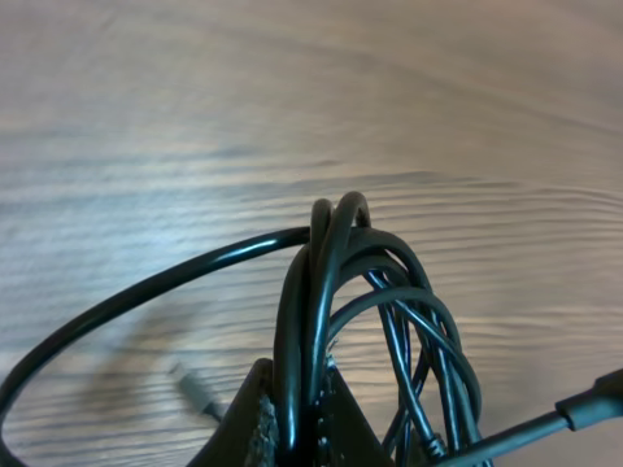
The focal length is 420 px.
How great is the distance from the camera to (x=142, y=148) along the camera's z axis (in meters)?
0.247

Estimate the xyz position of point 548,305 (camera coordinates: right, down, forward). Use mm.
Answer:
(216, 66, 387)

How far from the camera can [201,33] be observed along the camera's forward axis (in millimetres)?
281

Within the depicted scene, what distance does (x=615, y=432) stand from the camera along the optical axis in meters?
0.393

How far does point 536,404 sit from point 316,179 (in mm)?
264

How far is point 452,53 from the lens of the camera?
39.9 cm

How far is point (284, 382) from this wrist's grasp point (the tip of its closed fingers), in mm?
18

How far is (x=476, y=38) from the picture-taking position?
42.3cm

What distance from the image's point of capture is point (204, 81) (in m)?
0.275

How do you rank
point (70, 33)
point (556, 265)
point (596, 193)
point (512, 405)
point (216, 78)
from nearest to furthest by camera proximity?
point (70, 33) → point (216, 78) → point (512, 405) → point (556, 265) → point (596, 193)

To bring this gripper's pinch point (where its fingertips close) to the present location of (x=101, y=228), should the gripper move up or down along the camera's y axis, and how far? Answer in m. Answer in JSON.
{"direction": "up", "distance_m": 0.036}

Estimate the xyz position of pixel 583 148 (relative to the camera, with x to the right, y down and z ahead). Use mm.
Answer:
(302, -95, 472)

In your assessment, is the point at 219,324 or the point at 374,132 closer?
the point at 219,324

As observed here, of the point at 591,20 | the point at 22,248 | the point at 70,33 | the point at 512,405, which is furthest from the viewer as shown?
the point at 591,20

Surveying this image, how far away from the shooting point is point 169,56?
26.7cm

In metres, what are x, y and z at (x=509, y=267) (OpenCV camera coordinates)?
(0.174, 0.030, 0.373)

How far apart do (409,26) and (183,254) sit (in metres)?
0.290

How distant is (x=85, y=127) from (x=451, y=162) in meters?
0.281

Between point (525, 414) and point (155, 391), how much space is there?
29.1 cm

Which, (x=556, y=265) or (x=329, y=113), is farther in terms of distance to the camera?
(x=556, y=265)

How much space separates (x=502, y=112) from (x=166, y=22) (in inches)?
12.52

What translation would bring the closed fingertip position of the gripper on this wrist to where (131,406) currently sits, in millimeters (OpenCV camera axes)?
(-91, 56, 121)

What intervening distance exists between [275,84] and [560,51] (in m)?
0.384

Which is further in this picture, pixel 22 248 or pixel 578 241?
pixel 578 241

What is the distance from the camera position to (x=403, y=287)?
13.4 centimetres

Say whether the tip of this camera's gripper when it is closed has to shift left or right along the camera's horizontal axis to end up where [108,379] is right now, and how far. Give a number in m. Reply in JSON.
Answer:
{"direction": "left", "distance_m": 0.102}

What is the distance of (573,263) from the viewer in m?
0.418
